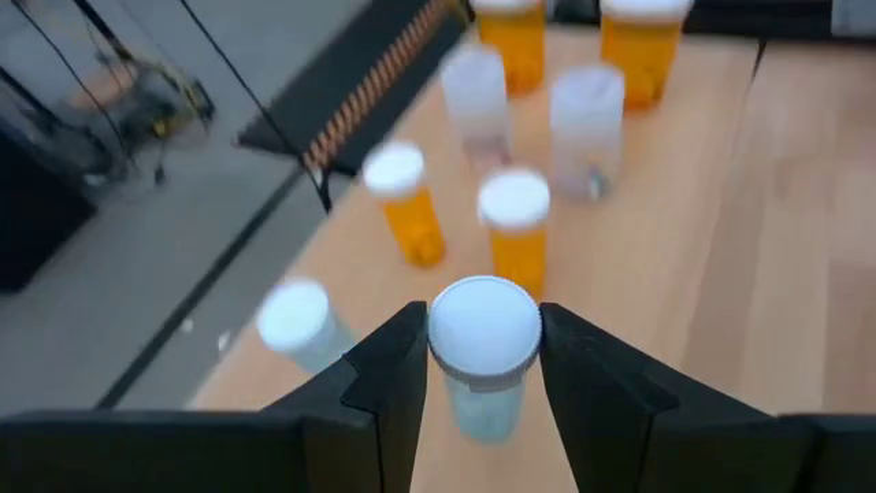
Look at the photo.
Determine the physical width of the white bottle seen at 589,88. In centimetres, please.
~3.1 cm
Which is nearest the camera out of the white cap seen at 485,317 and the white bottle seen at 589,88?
The white cap
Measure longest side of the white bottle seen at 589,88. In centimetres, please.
~6.5 cm
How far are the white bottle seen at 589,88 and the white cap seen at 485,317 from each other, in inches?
~5.3 in
